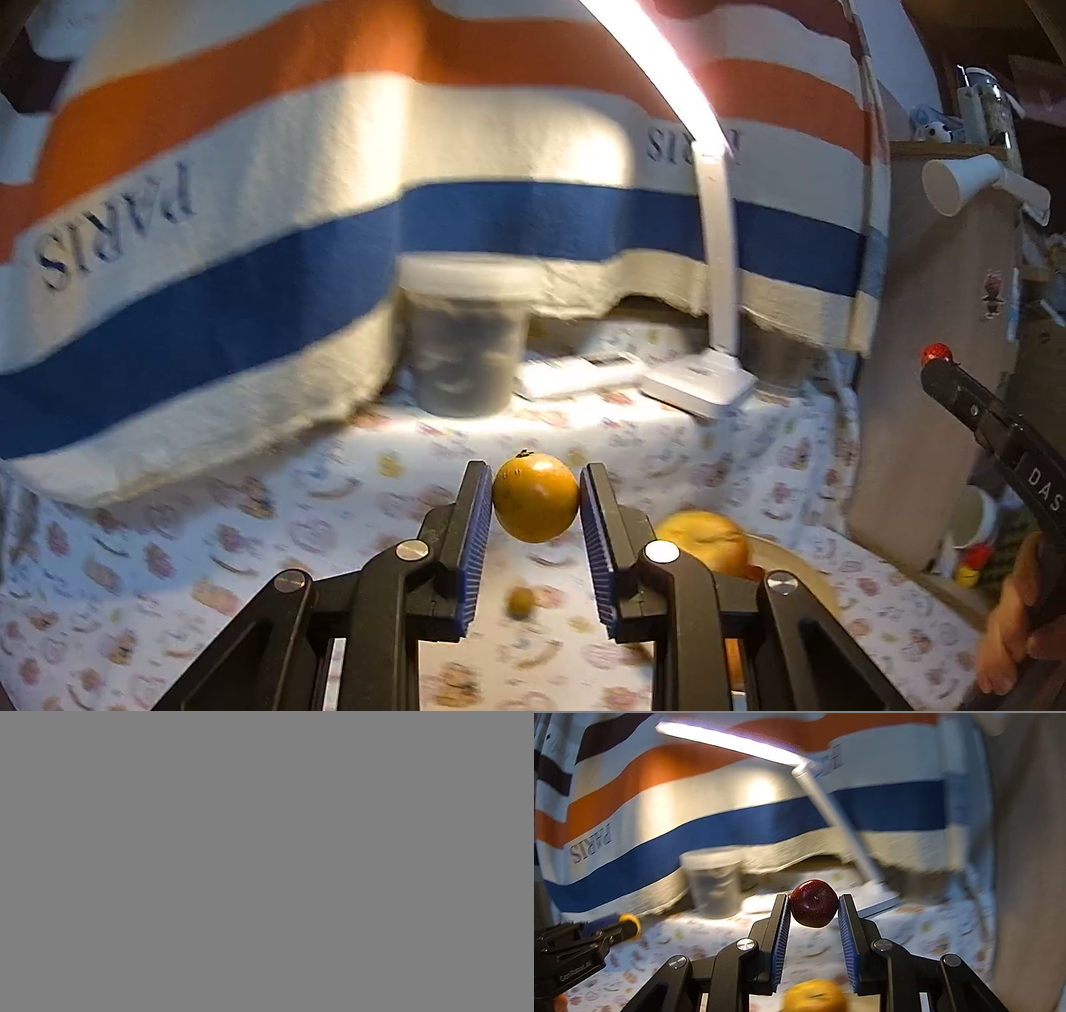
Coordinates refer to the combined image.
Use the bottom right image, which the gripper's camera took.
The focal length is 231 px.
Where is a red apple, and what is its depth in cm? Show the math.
Location: (815, 904)
Edges: (814, 879), (814, 928)
Size in pixels = 928 - 879 = 49 px
Actual size ≈ 2.6 cm
Depth = focal length · actual size / size in pixels = 231 · 2.6 / 49 = 12.3 cm
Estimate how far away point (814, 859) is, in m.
0.439
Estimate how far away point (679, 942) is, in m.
0.313
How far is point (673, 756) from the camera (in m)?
0.317
